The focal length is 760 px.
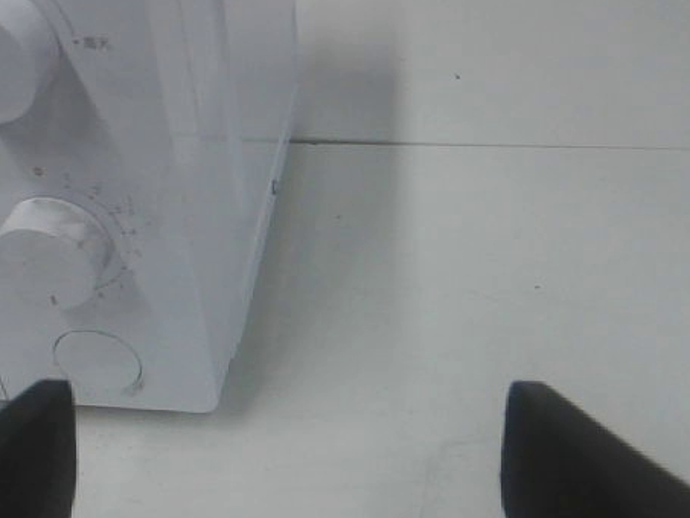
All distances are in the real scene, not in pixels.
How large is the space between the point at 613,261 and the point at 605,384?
9.6cm

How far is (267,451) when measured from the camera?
0.326 metres

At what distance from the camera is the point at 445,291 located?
0.411 meters

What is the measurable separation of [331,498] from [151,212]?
139 millimetres

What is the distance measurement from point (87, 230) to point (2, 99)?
2.17 inches

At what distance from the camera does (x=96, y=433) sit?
33.1 centimetres

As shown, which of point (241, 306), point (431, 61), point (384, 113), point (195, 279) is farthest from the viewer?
point (431, 61)

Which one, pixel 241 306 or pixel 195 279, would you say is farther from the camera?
pixel 241 306

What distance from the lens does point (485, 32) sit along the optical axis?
2.207ft

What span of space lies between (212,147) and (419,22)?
0.454 metres

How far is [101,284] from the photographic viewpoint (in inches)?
10.78

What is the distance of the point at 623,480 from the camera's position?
9.2cm

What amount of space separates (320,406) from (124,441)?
8.8cm

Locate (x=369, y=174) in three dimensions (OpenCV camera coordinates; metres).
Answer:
(0.016, -0.056, 0.501)

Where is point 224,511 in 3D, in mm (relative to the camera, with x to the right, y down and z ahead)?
(-48, 100, 304)

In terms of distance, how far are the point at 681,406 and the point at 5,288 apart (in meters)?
0.291

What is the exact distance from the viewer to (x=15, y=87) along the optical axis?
0.207m

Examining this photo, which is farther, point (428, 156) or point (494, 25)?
point (494, 25)

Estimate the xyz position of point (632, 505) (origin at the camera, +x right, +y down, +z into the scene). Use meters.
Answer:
(0.031, 0.027, 0.087)

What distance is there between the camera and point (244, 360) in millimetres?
367

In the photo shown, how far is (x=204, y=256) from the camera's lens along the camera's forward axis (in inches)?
11.15

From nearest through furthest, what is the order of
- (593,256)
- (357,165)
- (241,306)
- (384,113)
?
(241,306) → (593,256) → (357,165) → (384,113)
